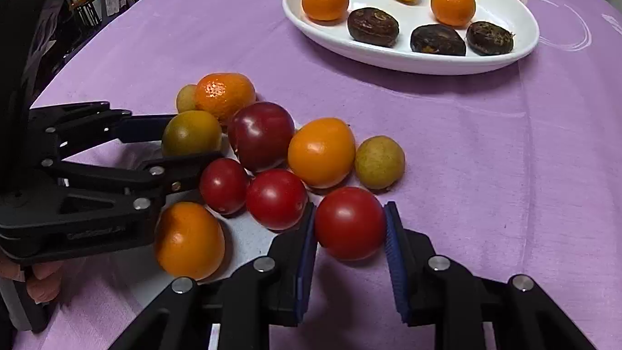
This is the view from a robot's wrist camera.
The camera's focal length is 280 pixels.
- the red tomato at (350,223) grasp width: 27mm
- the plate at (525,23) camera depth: 223mm
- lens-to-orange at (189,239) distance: 103mm
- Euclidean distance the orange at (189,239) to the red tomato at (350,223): 72mm
